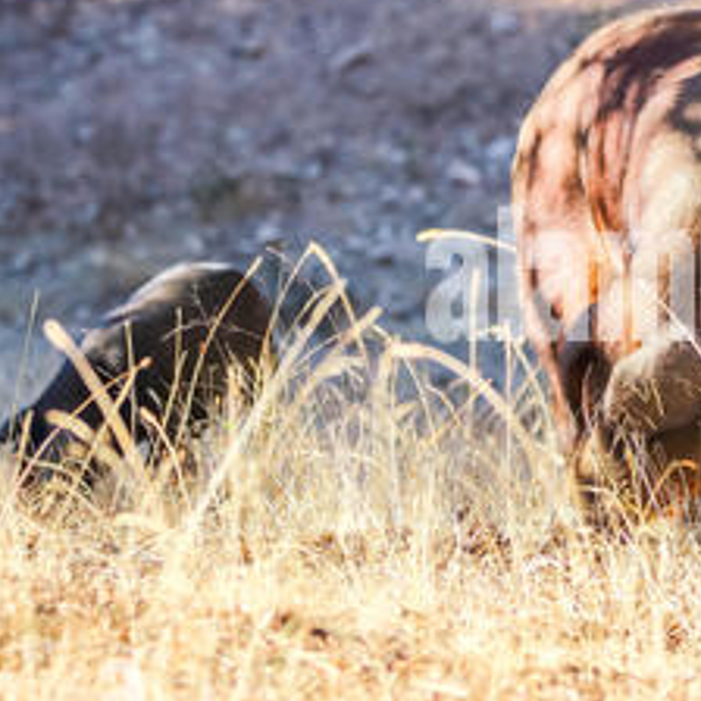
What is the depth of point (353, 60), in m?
27.59
